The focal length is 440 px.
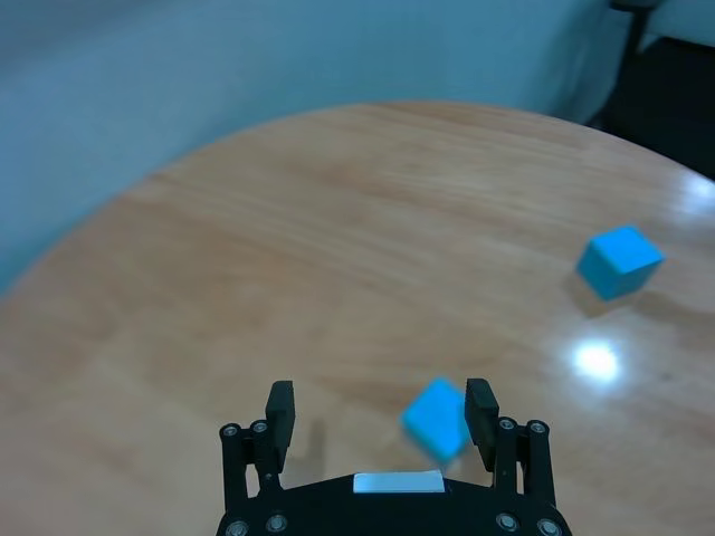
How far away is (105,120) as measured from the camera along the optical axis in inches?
13.80

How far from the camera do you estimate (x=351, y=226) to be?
13.22 inches

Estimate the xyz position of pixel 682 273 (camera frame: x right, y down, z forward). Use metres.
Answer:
(0.214, 0.000, 0.281)

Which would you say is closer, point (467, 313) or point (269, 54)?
point (467, 313)

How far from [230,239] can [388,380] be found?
0.167 meters

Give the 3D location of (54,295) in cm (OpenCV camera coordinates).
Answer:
(-22.3, 1.7, 32.4)

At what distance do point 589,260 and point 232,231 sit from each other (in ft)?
0.836

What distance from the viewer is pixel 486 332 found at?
271 mm

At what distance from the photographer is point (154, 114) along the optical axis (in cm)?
37.7

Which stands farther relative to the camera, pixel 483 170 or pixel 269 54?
pixel 269 54

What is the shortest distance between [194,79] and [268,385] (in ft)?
0.937

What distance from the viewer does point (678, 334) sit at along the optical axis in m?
0.257

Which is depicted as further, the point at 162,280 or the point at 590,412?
the point at 162,280

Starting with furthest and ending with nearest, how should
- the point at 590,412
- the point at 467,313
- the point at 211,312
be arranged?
the point at 211,312, the point at 467,313, the point at 590,412

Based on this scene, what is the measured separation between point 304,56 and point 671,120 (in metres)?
0.775

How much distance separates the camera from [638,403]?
0.236 m

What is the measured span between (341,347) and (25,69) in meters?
0.286

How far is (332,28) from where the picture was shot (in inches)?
18.66

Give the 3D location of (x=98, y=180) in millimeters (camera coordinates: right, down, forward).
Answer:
(-216, -79, 370)

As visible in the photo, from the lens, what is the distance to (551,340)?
26.4 centimetres

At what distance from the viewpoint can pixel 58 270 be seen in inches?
13.34

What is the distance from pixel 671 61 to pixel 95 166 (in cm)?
115.7

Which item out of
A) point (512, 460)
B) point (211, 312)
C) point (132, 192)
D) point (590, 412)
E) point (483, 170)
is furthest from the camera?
point (132, 192)
